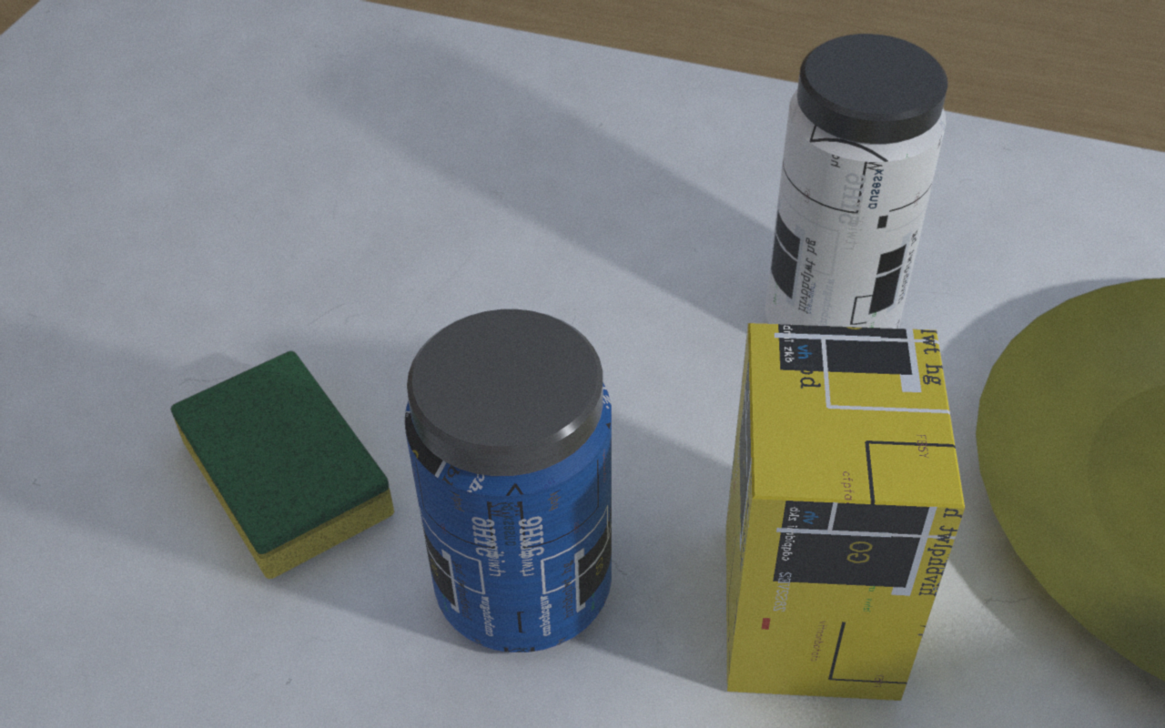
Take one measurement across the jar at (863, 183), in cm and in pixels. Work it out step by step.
Actual size ≈ 6.2 cm
Opposite edges: (781, 173), (930, 191)
Apparent size = √((930 − 781)² + (191 − 173)²) = 150 px
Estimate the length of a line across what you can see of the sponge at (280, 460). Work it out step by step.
Actual size ≈ 6.1 cm
Opposite edges: (218, 499), (346, 421)
Apparent size = √((346 − 218)² + (499 − 421)²) = 150 px
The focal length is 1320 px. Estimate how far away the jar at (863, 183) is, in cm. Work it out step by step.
Depth = focal length × actual size ÷ apparent size = 1320 × 6.2 ÷ 150 = 54.6 cm
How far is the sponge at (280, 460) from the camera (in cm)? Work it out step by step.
Depth = focal length × actual size ÷ apparent size = 1320 × 6.1 ÷ 150 = 53.7 cm
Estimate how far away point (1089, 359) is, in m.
0.596
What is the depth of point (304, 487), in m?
0.538
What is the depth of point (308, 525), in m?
0.527
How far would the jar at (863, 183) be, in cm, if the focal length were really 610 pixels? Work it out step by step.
Depth = focal length × actual size ÷ apparent size = 610 × 6.2 ÷ 150 = 25.2 cm
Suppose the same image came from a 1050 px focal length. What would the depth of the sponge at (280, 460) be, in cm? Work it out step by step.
Depth = focal length × actual size ÷ apparent size = 1050 × 6.1 ÷ 150 = 42.7 cm
